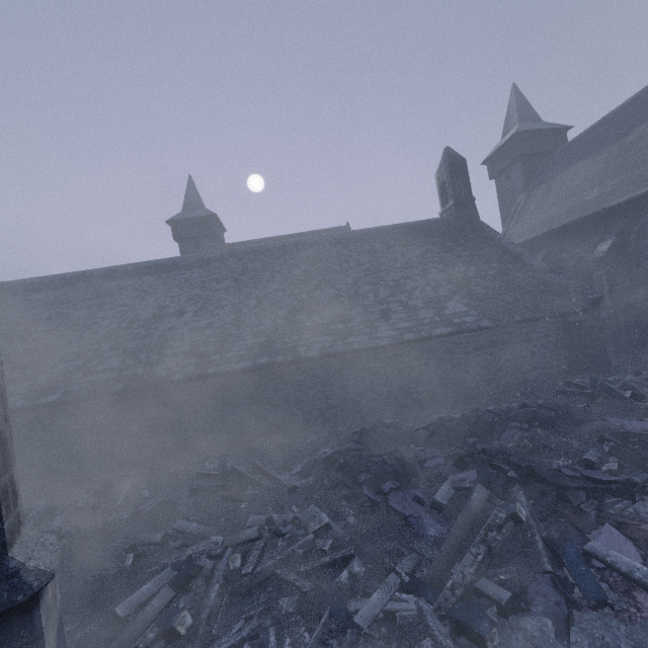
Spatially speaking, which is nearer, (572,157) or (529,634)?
(529,634)

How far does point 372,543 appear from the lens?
17.1ft

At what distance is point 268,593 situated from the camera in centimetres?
468

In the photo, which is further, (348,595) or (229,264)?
(229,264)

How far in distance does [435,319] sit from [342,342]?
152 inches

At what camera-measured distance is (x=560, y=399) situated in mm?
10289

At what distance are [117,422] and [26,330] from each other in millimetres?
7244

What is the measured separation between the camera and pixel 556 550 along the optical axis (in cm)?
452

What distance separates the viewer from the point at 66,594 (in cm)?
545

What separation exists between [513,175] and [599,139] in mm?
6407

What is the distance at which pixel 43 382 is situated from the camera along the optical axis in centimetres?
1170

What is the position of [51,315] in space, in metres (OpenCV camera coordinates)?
(-12.63, -0.40, 15.00)

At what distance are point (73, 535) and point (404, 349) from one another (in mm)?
10635

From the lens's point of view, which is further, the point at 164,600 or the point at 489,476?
the point at 489,476

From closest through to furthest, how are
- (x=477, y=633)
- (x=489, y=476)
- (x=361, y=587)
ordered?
(x=477, y=633), (x=361, y=587), (x=489, y=476)

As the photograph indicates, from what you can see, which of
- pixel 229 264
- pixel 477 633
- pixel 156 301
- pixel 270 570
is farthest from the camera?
pixel 229 264

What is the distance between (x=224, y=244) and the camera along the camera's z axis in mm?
30719

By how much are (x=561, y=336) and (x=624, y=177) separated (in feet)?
30.0

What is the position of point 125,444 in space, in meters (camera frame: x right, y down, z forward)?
(-6.94, 4.22, 11.30)

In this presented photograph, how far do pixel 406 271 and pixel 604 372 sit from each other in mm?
8642

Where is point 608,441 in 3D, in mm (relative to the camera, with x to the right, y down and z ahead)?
(5835, 2423, 6656)

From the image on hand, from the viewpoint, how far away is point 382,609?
406 centimetres

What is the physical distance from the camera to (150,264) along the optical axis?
58.0 feet
